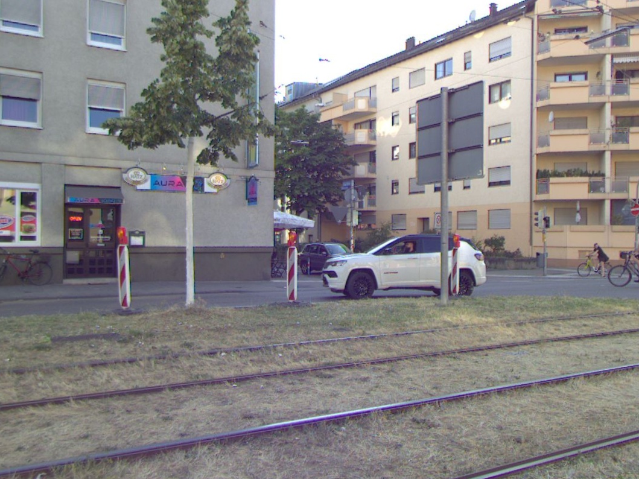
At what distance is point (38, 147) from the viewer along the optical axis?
59.8 feet

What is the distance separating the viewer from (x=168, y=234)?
2039cm

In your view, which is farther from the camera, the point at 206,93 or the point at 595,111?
the point at 595,111

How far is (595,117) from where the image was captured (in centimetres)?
3671

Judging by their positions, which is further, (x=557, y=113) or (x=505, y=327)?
(x=557, y=113)

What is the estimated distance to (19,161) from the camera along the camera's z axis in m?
18.0

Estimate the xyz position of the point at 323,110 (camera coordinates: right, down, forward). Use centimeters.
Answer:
(33, -1167, 5573)

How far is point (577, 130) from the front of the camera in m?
35.3

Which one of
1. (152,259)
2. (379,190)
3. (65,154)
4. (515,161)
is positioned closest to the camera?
(65,154)

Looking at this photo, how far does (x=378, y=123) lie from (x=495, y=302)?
134 feet

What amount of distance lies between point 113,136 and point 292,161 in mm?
38204

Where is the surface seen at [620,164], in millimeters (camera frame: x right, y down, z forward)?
(18731, -4461, 36773)

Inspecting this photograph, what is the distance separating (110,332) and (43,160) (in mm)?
12256

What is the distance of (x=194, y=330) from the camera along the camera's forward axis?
842cm

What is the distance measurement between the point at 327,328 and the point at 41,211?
13116 millimetres

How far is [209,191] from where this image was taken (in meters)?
21.1

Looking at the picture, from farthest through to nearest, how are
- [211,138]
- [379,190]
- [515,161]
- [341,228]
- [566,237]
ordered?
[341,228] → [379,190] → [515,161] → [566,237] → [211,138]

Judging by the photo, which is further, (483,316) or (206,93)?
(483,316)

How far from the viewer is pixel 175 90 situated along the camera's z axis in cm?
908

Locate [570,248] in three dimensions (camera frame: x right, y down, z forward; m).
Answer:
(15.03, 0.52, 35.52)

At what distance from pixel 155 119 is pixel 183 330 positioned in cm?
304

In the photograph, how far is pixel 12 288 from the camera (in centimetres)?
1605

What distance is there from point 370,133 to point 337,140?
3.83 meters
